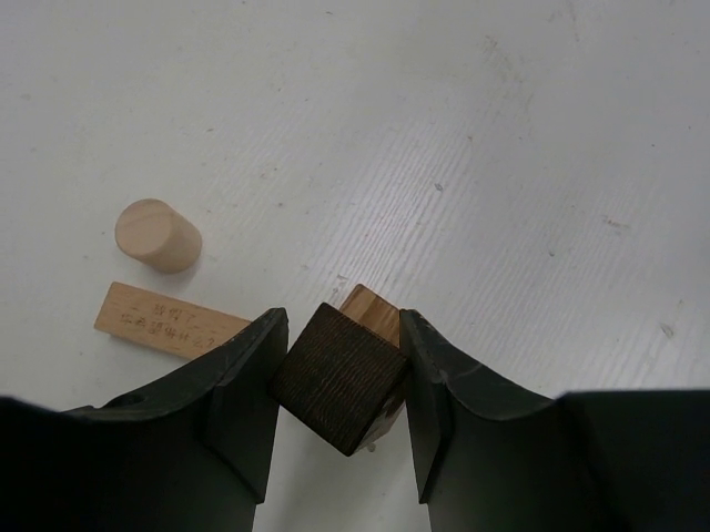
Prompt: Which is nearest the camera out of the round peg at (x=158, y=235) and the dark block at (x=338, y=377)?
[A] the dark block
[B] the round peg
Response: A

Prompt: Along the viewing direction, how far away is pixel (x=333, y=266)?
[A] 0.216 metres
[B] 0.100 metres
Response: A

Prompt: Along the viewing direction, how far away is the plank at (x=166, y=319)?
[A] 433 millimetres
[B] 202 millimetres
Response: B

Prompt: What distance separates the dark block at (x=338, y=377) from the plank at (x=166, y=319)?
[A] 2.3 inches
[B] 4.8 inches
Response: B

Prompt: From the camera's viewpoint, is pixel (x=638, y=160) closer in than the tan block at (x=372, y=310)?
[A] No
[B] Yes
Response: A

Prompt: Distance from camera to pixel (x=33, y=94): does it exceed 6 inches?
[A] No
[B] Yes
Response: B

